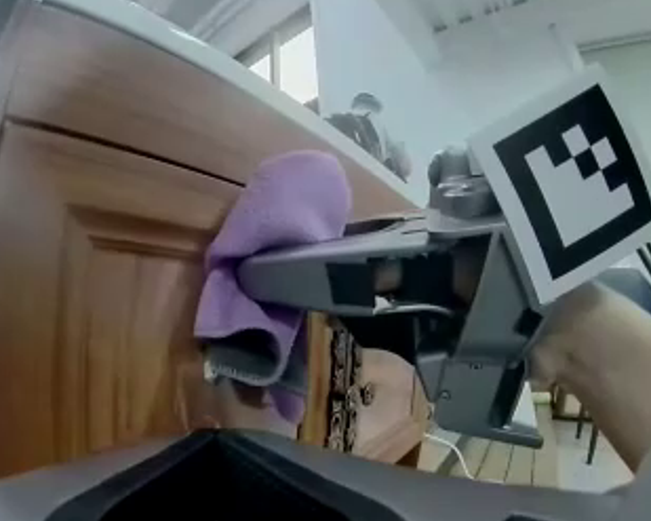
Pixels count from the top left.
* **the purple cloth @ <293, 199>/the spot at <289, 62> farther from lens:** The spot at <289, 62>
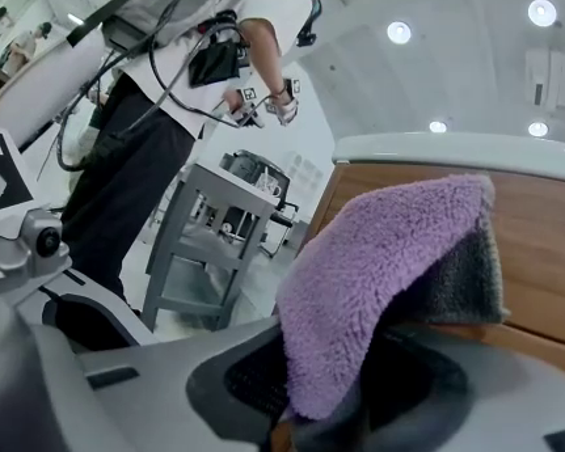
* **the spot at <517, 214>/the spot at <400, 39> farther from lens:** The spot at <400, 39>
